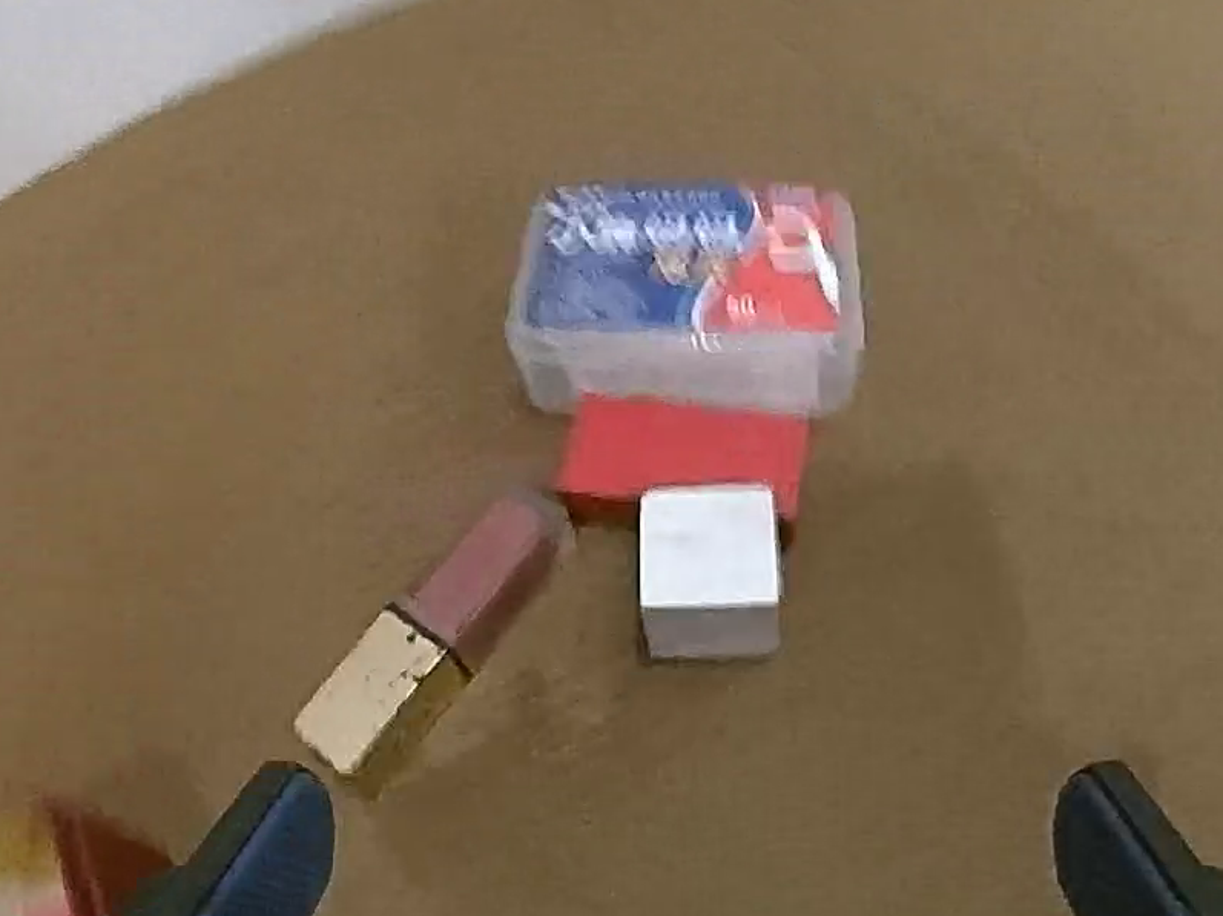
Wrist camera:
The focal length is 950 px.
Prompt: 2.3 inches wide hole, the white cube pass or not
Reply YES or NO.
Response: YES.

